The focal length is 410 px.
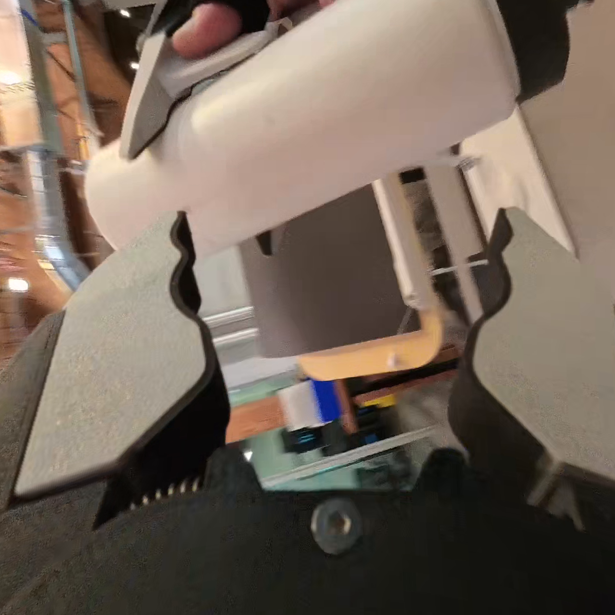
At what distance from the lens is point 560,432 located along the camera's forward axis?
6.4cm

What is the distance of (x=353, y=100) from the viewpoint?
0.133m

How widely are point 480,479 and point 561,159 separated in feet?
1.342

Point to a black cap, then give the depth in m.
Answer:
(526,5), 0.111 m

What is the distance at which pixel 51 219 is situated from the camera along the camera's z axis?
3281 millimetres

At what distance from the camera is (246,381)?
426.6 centimetres

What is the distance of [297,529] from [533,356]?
0.049 m

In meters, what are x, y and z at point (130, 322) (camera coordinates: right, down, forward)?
(-0.034, 0.001, 0.086)

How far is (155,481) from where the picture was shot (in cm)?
7.2

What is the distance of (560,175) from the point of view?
0.393 metres

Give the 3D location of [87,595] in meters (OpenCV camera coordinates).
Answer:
(-0.022, 0.029, 0.052)

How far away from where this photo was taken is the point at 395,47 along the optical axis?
12.3 centimetres

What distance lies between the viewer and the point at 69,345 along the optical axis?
3.28 inches

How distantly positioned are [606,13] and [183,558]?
0.427 m

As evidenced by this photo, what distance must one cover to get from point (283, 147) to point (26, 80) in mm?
4125
